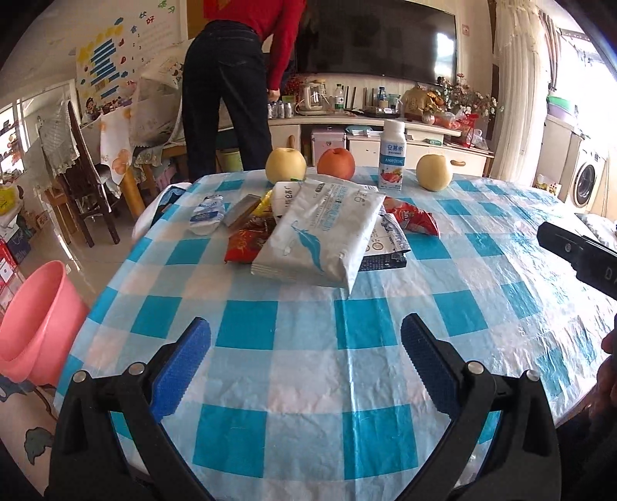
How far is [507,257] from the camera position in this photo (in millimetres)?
290

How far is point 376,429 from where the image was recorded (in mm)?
145

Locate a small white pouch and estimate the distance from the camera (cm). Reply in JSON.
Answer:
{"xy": [207, 217], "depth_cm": 36.4}

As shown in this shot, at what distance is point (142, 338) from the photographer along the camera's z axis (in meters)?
0.212

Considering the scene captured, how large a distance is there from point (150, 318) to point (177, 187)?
366 mm

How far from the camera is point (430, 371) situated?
0.076 metres

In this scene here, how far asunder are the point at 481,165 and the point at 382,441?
6.385 feet

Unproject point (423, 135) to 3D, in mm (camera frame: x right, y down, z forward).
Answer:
(812, -796, 1321)

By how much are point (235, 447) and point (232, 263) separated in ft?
0.746

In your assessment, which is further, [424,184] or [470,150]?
[470,150]

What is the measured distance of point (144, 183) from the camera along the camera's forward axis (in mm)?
1286

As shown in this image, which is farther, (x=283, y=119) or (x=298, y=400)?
(x=283, y=119)

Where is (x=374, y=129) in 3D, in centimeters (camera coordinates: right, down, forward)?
(46.7, -82.5, 139.1)

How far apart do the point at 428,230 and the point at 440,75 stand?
1769 millimetres

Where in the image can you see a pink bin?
(37, 323)

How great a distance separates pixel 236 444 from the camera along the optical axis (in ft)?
0.447

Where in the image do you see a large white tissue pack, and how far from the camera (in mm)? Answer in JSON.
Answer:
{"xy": [319, 235], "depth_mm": 227}

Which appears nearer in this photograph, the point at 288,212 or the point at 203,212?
the point at 288,212

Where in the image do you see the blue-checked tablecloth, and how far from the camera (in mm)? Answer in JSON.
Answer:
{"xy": [301, 370], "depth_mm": 194}

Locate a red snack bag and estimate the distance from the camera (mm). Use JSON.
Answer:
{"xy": [412, 217], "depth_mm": 333}

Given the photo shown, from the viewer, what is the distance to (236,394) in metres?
0.174

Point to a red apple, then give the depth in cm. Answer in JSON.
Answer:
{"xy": [335, 163], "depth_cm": 43.2}

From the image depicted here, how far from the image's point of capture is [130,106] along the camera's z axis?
83.7 cm
